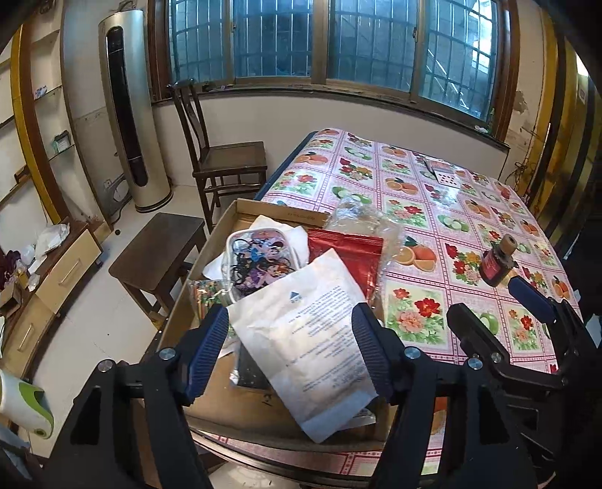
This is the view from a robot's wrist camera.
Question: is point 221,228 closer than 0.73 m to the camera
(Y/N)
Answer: Y

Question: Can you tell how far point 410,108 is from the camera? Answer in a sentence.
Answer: The camera sees point 410,108 at a depth of 108.8 cm.

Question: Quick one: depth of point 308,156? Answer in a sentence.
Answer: The distance from the camera to point 308,156 is 56.1 cm.

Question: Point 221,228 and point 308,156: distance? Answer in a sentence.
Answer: Point 221,228 and point 308,156 are 36.4 cm apart.

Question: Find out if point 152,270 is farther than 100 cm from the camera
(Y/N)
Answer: N

